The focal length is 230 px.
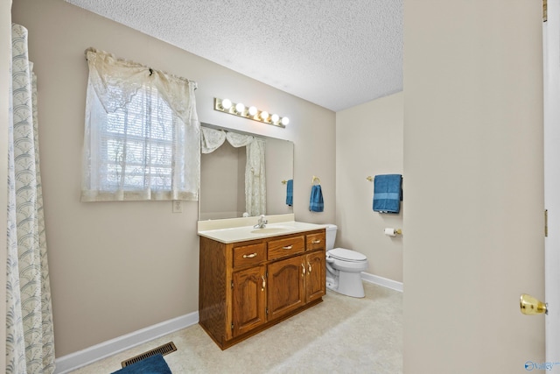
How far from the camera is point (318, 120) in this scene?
3289 millimetres

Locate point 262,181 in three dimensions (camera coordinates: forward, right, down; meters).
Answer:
(2.64, -0.20, -0.06)

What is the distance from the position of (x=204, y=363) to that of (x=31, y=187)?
1511mm

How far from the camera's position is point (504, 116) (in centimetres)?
66

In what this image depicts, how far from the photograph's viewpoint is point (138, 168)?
1.79m

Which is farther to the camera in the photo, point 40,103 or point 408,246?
point 40,103

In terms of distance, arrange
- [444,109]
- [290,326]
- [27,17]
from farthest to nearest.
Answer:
1. [290,326]
2. [27,17]
3. [444,109]

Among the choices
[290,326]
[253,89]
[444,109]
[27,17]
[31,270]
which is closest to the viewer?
[444,109]

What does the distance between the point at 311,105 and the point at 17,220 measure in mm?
2979

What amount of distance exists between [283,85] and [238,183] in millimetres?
1264

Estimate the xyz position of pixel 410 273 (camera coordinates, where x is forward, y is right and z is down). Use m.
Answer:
(0.90, 0.51, 0.34)

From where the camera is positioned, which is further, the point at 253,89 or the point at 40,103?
the point at 253,89

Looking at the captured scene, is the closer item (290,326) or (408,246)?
(408,246)

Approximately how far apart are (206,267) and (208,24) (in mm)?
1930

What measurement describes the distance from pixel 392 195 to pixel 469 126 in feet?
7.33

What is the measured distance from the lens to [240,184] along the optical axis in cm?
245

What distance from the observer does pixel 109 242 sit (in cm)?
170

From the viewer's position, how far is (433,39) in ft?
2.77

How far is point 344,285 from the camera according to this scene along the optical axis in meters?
2.69

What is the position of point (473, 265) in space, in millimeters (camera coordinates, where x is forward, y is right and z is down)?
(724, 607, 247)

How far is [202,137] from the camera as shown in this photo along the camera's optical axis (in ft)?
7.13

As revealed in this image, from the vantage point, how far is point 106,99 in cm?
165

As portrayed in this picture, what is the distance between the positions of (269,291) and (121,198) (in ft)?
4.54
